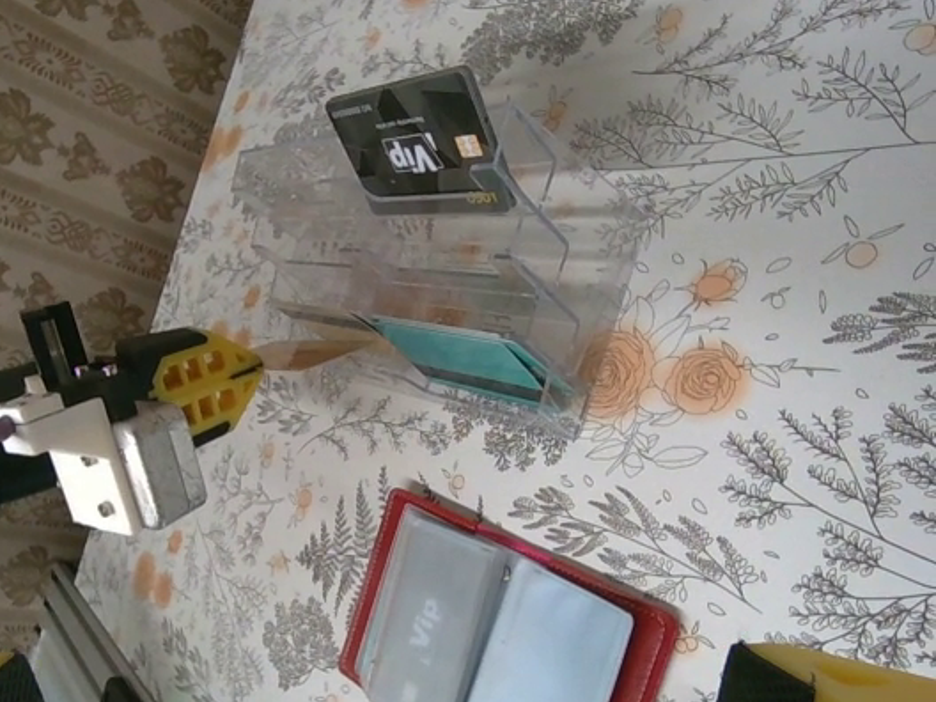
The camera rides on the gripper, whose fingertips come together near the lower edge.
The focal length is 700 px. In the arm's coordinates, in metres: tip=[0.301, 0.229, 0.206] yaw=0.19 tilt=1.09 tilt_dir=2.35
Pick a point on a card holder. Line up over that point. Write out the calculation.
Card holder: at (465, 617)
Where the gripper would land: (827, 682)
Error right in the picture ≈ -0.135 m
Error up in the picture ≈ 0.031 m
Picture right, in the arm's axes = (cos(yaw), sin(yaw)) = (cos(0.19), sin(0.19)) = (0.982, 0.189)
Picture up, in the arm's axes = (-sin(yaw), cos(yaw)) = (-0.189, 0.982)
Move = error right × picture right + error up × picture up = -0.135 × (0.982, 0.189) + 0.031 × (-0.189, 0.982) = (-0.138, 0.005) m
Target = tip + move = (0.301, 0.229) + (-0.138, 0.005) = (0.163, 0.234) m
Length of the move = √((-0.138)² + 0.005²) = 0.138 m
Lined up before the move (within 0.02 m)? 0.138 ≥ 0.02, so no
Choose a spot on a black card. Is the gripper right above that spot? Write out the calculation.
Black card: at (413, 135)
Where the gripper would land: (827, 682)
Error right in the picture ≈ -0.070 m
Error up in the picture ≈ 0.204 m
Picture right, in the arm's axes = (cos(yaw), sin(yaw)) = (cos(0.19), sin(0.19)) = (0.982, 0.189)
Picture up, in the arm's axes = (-sin(yaw), cos(yaw)) = (-0.189, 0.982)
Move = error right × picture right + error up × picture up = -0.070 × (0.982, 0.189) + 0.204 × (-0.189, 0.982) = (-0.107, 0.187) m
Target = tip + move = (0.301, 0.229) + (-0.107, 0.187) = (0.194, 0.416) m
Length of the move = √((-0.107)² + 0.187²) = 0.215 m
Lined up (within 0.02 m)? 0.215 ≥ 0.02, so no
